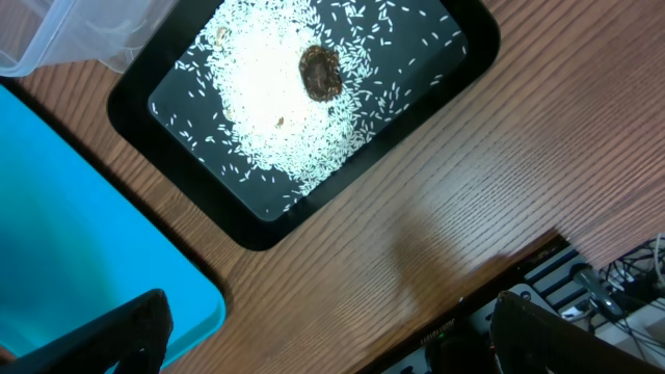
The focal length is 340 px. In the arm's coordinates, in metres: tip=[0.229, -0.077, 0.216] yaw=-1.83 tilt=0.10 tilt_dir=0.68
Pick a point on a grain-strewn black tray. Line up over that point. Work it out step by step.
Grain-strewn black tray: at (241, 201)
Where the gripper would land: (351, 134)
Error right in the image ≈ -0.108 m
Error up in the image ≈ -0.070 m
Image right, in the arm's axes = (cos(yaw), sin(yaw)) = (cos(-1.83), sin(-1.83)) = (-0.256, -0.967)
Image up, in the arm's axes = (-sin(yaw), cos(yaw)) = (0.967, -0.256)
Move = error right × image right + error up × image up = -0.108 × (-0.256, -0.967) + (-0.070) × (0.967, -0.256) = (-0.040, 0.122) m
Goal = tip + move = (0.229, -0.077) + (-0.040, 0.122) = (0.189, 0.045) m
Length of the move = √((-0.040)² + 0.122²) = 0.128 m
Already lined up (within 0.02 m)? 0.128 ≥ 0.02, so no
